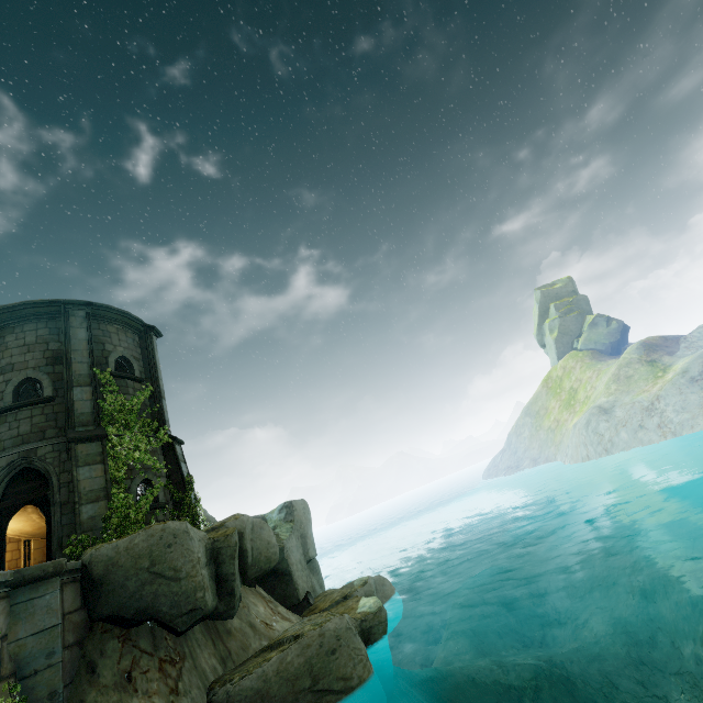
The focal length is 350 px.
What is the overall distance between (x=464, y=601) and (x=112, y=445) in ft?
84.7

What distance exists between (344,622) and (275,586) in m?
6.83

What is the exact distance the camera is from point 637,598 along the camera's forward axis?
18.6 meters

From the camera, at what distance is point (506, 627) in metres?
22.9

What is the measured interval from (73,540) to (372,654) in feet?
31.4

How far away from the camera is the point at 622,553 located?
21.6 meters

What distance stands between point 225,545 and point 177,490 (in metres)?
3.99

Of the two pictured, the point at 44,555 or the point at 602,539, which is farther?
the point at 602,539

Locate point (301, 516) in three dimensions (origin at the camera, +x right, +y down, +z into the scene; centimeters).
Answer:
(-259, 855, 1819)

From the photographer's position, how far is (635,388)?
1249 inches

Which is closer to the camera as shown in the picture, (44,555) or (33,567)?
(33,567)

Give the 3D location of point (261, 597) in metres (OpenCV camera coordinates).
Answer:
(-3.19, 8.75, 12.53)

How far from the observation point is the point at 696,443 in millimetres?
23188

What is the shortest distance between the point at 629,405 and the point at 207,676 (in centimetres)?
3436

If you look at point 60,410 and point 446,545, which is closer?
point 60,410

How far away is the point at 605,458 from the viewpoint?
29500 millimetres

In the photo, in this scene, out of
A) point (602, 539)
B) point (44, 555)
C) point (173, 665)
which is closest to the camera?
point (173, 665)

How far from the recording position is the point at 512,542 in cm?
3391

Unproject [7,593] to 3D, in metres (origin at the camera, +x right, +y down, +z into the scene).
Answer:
(-6.51, 4.58, 6.64)

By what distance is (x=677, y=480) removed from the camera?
2208 cm

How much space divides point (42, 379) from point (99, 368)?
1703mm

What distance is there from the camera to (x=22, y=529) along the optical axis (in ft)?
43.4

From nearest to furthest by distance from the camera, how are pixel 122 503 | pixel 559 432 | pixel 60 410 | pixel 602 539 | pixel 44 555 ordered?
1. pixel 122 503
2. pixel 60 410
3. pixel 44 555
4. pixel 602 539
5. pixel 559 432
